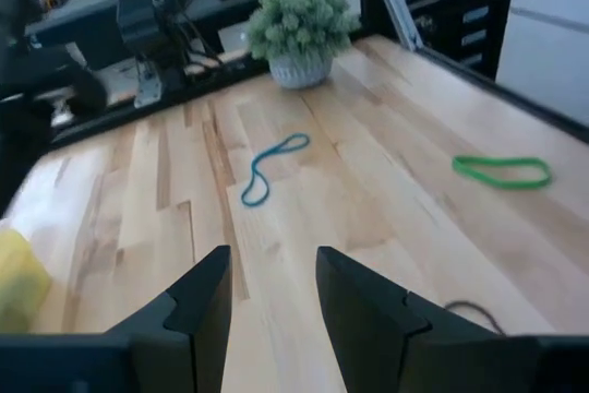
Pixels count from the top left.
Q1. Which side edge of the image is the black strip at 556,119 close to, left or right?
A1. right

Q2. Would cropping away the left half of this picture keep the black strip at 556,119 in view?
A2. yes

